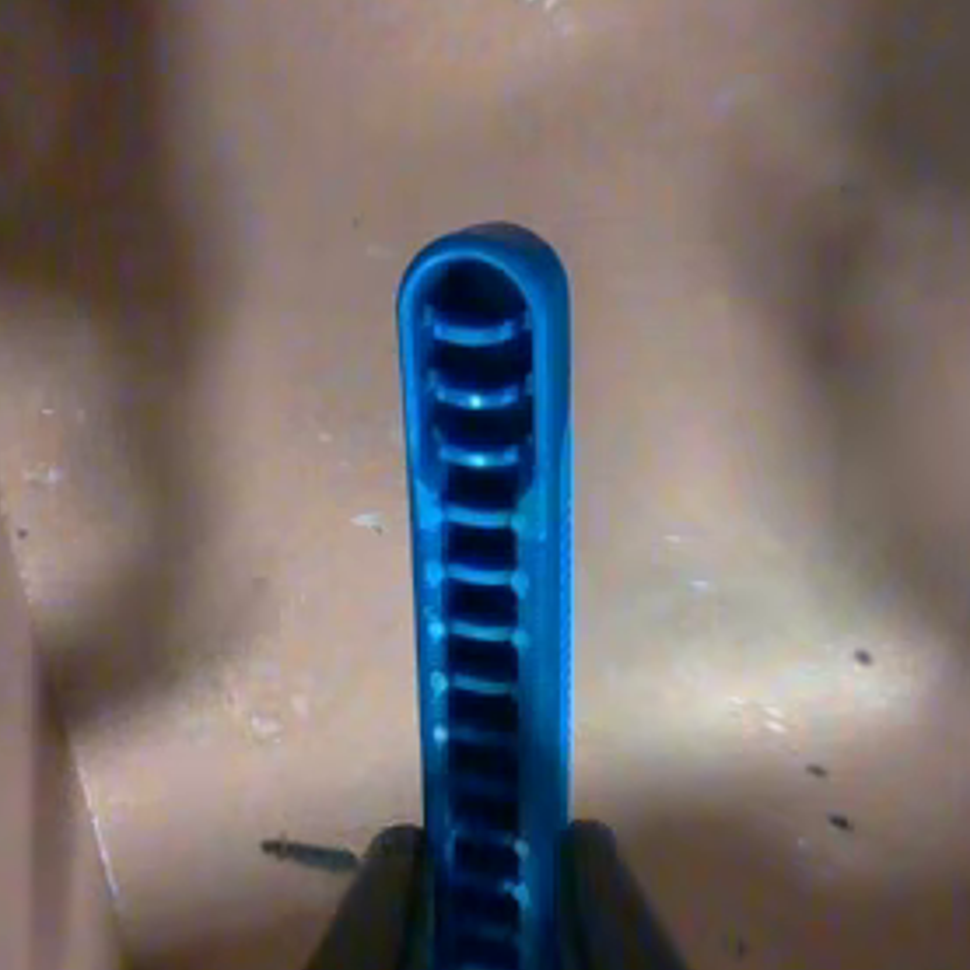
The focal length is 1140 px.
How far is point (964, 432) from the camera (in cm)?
14.9
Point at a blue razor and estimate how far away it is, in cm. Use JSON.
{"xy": [477, 555], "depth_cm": 7.9}
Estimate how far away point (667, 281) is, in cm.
13.9
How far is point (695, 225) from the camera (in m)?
0.137
